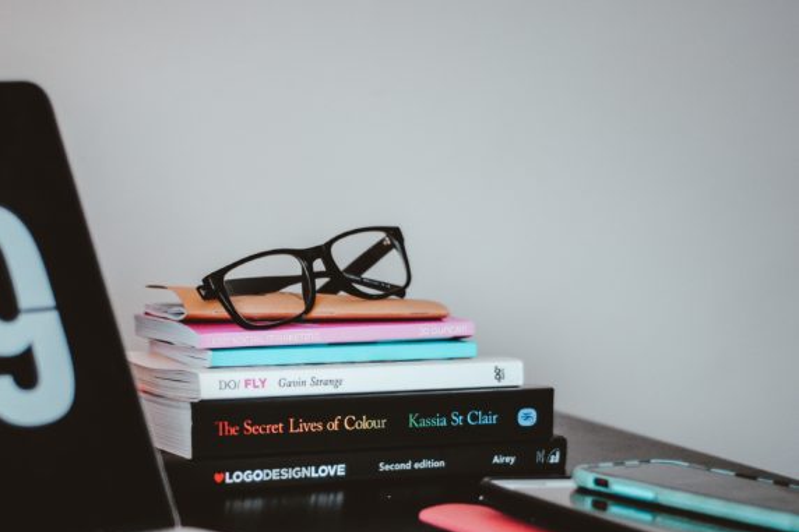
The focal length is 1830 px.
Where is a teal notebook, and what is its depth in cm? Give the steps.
Position in the image: (319, 353)
Endpoints: (151, 351), (475, 351)
Span in the image = 475 - 151 = 324 px
Real span ≈ 17.4 cm
Distance = focal length · real span / span in the image = 1830 · 17.4 / 324 = 98.3 cm
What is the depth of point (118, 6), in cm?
115.6
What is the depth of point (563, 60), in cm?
130.4
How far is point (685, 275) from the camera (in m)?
1.366
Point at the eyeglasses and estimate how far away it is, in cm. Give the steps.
Position in the image: (299, 277)
Endpoints: (201, 296), (405, 254)
Span in the image = √((405 - 201)² + (296 - 254)²) = 208 px
Real span ≈ 12.4 cm
Distance = focal length · real span / span in the image = 1830 · 12.4 / 208 = 109.1 cm
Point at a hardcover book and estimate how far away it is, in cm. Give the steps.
Position in the image: (347, 420)
Endpoints: (148, 426), (551, 412)
Span in the image = √((551 - 148)² + (426 - 412)²) = 403 px
Real span ≈ 21.2 cm
Distance = focal length · real span / span in the image = 1830 · 21.2 / 403 = 96.3 cm
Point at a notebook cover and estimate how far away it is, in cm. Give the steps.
Position in the image: (298, 331)
Endpoints: (136, 331), (474, 331)
Span in the image = 474 - 136 = 338 px
Real span ≈ 18.2 cm
Distance = focal length · real span / span in the image = 1830 · 18.2 / 338 = 98.5 cm
